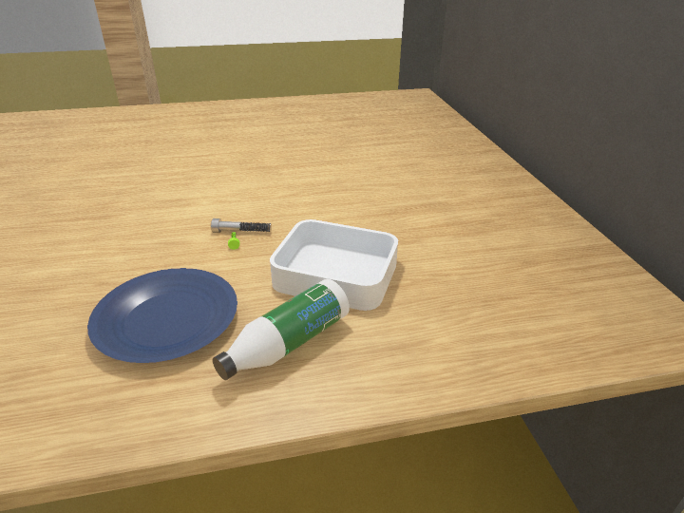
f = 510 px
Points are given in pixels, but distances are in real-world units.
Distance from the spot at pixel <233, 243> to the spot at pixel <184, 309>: 15.9 cm
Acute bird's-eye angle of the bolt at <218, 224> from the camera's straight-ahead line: 87°
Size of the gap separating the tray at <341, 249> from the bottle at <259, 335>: 0.7 cm
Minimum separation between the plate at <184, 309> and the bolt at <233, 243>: 8.3 cm
